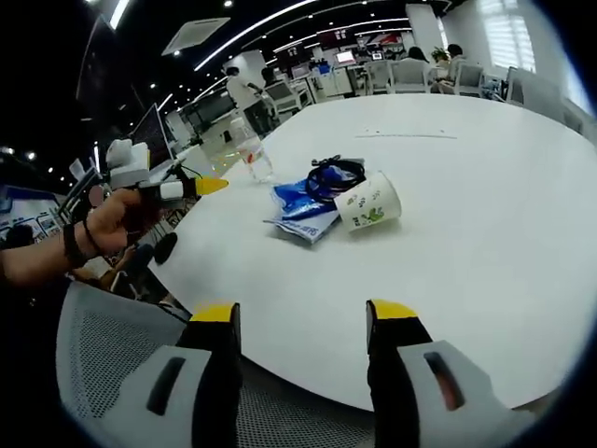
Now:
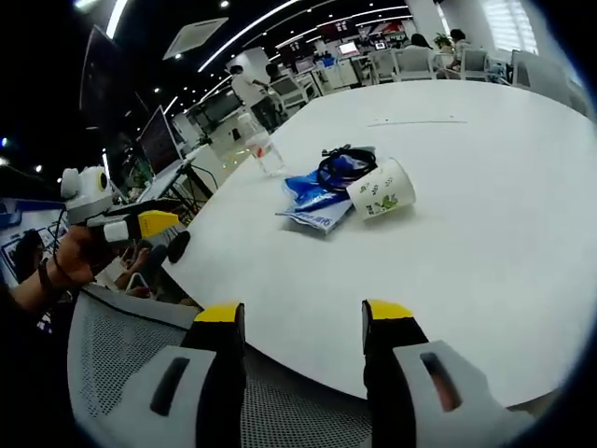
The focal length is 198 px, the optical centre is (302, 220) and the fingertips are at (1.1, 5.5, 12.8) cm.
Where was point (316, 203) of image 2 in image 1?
[304, 212]
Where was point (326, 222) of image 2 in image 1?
[313, 232]
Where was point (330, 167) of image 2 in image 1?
[319, 177]
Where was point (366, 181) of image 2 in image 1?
[354, 193]
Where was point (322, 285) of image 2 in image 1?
[308, 293]
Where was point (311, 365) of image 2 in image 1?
[301, 373]
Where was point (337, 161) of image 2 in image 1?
[326, 172]
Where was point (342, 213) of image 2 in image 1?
[329, 223]
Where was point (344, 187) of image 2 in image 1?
[332, 197]
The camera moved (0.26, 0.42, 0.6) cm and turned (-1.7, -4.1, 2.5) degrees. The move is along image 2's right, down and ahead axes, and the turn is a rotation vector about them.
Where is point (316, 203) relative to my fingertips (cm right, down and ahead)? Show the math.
Match in image 1: (304, 212)
Lens distortion: small
Corrected for the turn = (304, 212) rotated by (1.7, 4.1, -2.5) degrees = (318, 206)
Disparity in y = 206 - 203 = 3 px, too small to triangulate
Depth ≈ 31.8 cm
Right of the camera ≈ 2.4 cm
Down from the camera ≈ -2.9 cm
Offset = (right, down, depth) - fingertips = (2.4, -2.9, 31.8) - (1.1, 5.5, 12.8) = (1.3, -8.4, 19.0) cm
Between the fingers? no
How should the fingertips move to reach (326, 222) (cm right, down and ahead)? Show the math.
Match in image 1: (313, 232)
Lens distortion: small
Corrected for the turn = (313, 232) rotated by (1.7, 4.1, -2.5) degrees = (328, 225)
Disparity in y = 225 - 222 = 3 px, too small to triangulate
Depth ≈ 28.0 cm
Right of the camera = (x - centre x) * depth / focal length = (326 - 302) * 28.0 / 198 = 3.4 cm
Down from the camera = (y - centre y) * depth / focal length = (222 - 220) * 28.0 / 198 = 0.3 cm
Offset = (right, down, depth) - fingertips = (3.4, 0.3, 28.0) - (1.1, 5.5, 12.8) = (2.3, -5.2, 15.2) cm
Between the fingers? no
